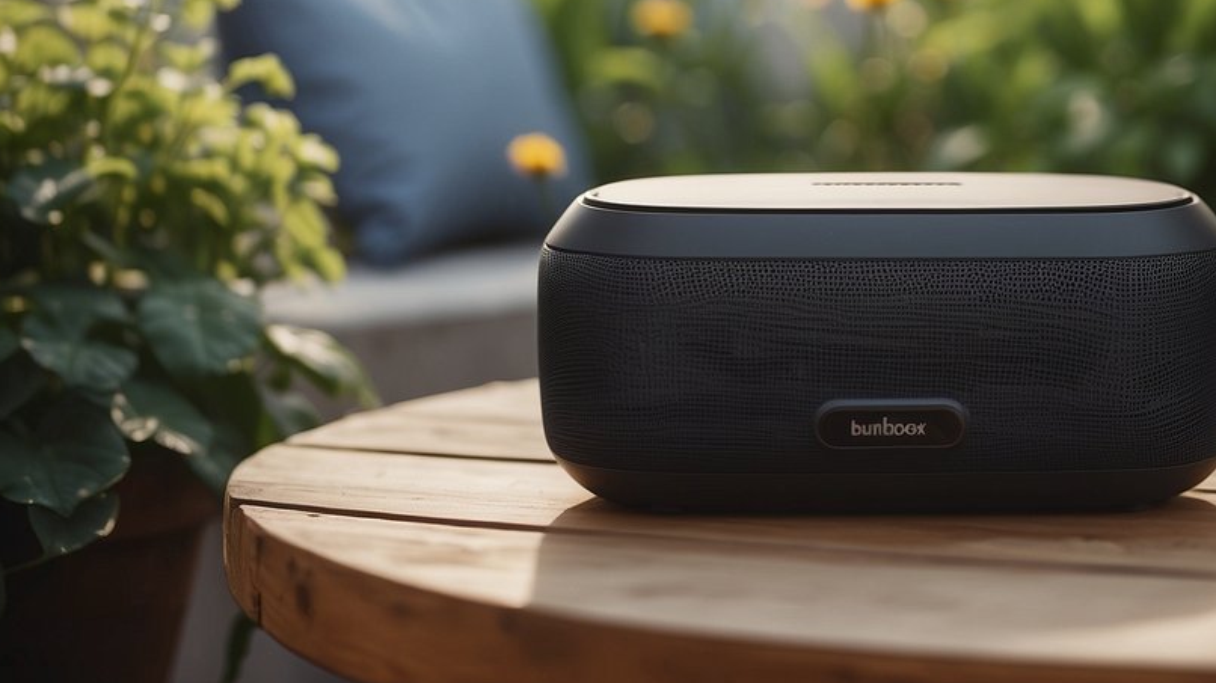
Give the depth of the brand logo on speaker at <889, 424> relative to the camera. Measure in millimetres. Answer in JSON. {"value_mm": 952}
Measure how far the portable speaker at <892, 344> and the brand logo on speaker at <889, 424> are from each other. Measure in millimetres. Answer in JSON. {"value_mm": 26}
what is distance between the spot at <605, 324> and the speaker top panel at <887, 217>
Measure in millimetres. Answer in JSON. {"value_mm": 97}
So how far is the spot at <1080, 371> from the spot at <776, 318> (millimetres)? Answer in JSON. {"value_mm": 99}
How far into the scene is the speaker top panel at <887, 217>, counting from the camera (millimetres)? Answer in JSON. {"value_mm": 966}
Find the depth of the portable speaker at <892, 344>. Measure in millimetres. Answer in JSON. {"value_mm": 954}
